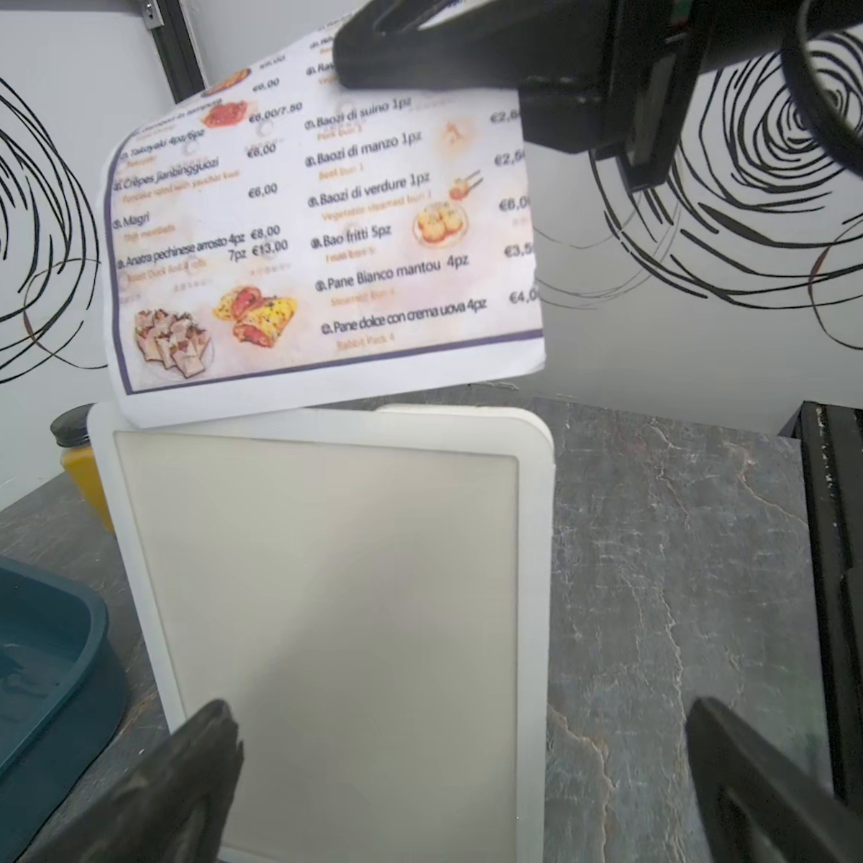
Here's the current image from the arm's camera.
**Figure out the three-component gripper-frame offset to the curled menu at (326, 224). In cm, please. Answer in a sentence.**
For the jaws to reach the curled menu at (326, 224), they need to travel 3.9 centimetres to the left, 7.6 centimetres up and 9.1 centimetres forward.

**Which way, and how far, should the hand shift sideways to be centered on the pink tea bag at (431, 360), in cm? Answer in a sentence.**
This photo doesn't show any pink tea bag.

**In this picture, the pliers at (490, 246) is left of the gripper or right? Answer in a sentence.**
I can't find the pliers in this picture.

